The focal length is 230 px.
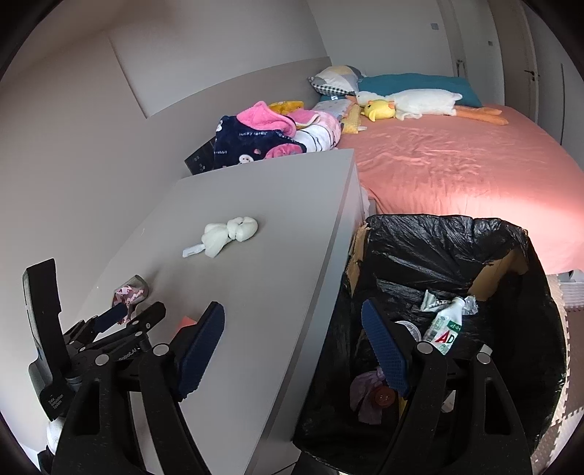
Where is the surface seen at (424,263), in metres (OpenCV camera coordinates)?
(0.249, 0.033, 0.371)

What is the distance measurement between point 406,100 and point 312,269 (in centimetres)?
147.3

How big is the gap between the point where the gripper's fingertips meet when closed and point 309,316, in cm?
7.0

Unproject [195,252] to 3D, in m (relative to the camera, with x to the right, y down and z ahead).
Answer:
(-0.131, 0.008, 0.285)

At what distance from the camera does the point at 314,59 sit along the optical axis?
1508 millimetres

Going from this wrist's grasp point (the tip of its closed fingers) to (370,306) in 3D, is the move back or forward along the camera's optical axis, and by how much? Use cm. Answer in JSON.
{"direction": "back", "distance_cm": 2.5}

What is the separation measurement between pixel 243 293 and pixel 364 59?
2.901 metres

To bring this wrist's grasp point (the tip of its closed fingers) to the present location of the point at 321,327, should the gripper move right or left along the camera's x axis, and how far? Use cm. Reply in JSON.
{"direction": "right", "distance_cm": 3.0}

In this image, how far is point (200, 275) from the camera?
0.862 ft

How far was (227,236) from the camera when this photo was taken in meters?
0.273

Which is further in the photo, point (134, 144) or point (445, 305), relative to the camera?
point (134, 144)

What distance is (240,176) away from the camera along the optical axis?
1.405 ft

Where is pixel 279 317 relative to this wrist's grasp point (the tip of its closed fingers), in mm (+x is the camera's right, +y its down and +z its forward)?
(-13, 28, 65)

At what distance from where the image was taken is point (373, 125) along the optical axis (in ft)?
3.676

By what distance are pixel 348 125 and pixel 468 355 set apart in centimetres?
120.8

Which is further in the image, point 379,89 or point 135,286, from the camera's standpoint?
point 379,89

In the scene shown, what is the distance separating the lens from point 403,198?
702 mm

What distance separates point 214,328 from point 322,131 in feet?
2.850

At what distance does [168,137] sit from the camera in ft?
1.710

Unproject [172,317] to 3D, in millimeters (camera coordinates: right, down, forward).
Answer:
(-142, 85, 230)

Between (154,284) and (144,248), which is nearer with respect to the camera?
(154,284)

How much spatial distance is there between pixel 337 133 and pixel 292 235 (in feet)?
2.783

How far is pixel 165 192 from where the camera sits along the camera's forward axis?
545mm

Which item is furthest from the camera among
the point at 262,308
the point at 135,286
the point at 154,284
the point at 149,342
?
the point at 154,284

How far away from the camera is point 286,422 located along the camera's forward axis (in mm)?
162

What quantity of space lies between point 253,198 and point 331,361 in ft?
0.860

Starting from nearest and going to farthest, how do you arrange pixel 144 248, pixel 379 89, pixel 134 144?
pixel 144 248, pixel 134 144, pixel 379 89
